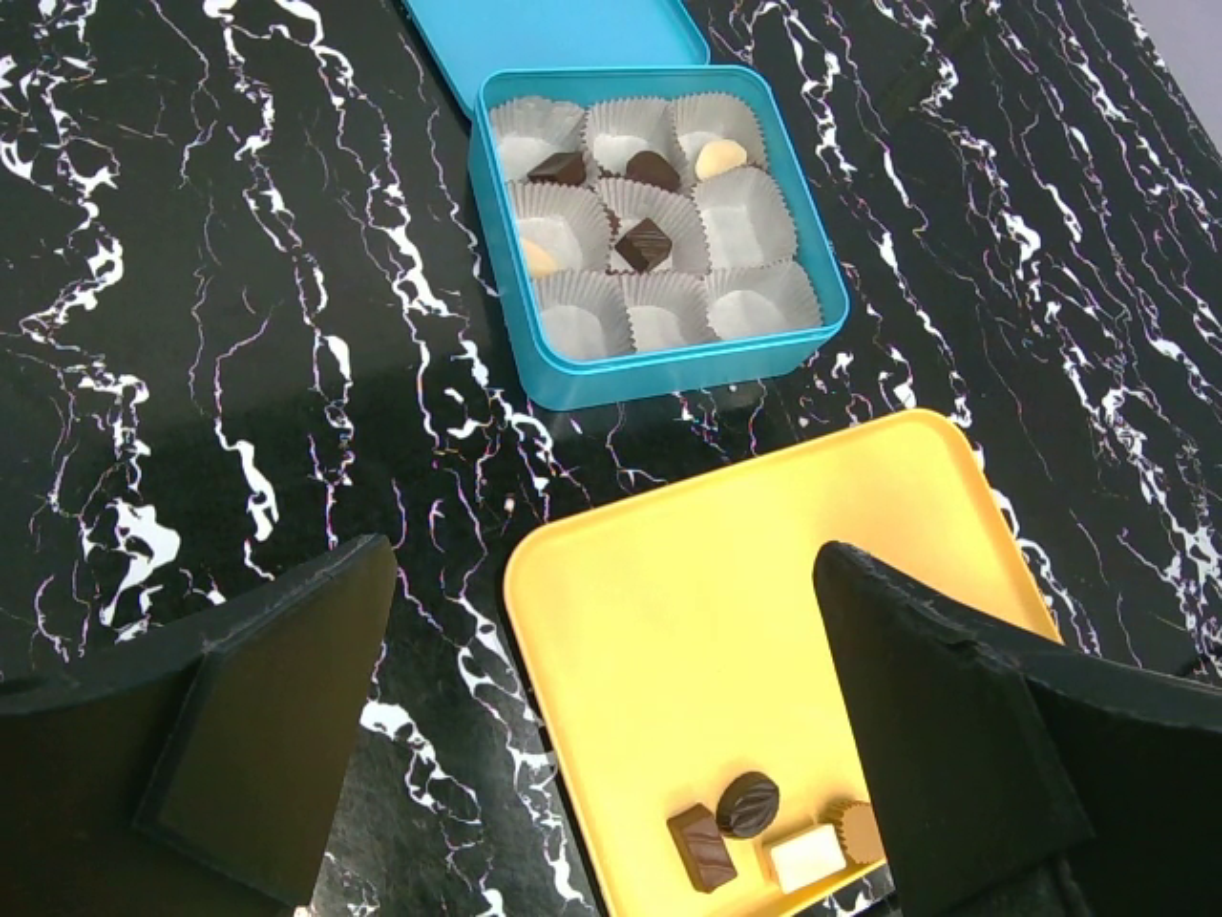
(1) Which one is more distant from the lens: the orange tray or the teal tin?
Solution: The teal tin
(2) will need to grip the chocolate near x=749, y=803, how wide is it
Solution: 0.030 m
